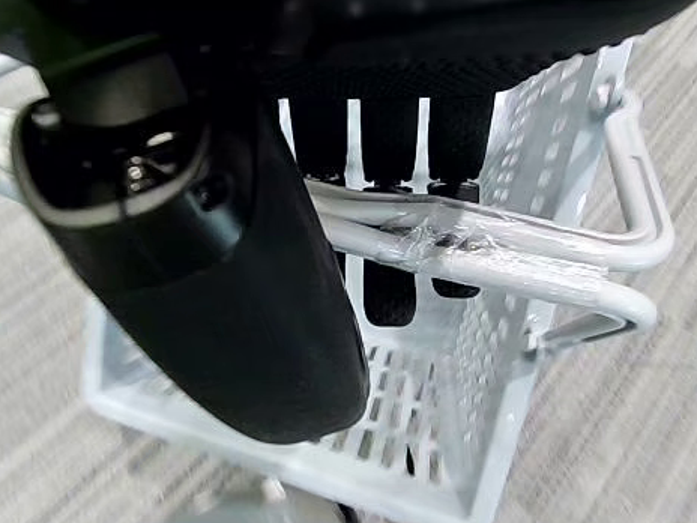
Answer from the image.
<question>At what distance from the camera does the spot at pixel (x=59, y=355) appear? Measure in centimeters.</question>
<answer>About 61.4 centimeters.</answer>
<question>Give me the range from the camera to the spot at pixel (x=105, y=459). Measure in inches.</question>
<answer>About 22.3 inches.</answer>
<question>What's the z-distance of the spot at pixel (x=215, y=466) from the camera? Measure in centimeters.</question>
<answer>About 57.1 centimeters.</answer>
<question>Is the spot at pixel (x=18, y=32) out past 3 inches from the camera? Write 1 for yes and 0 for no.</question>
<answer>0</answer>
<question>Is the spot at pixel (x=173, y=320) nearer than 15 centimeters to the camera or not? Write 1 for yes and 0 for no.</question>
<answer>1</answer>
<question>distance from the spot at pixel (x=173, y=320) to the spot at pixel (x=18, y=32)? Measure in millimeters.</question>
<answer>About 39 millimeters.</answer>
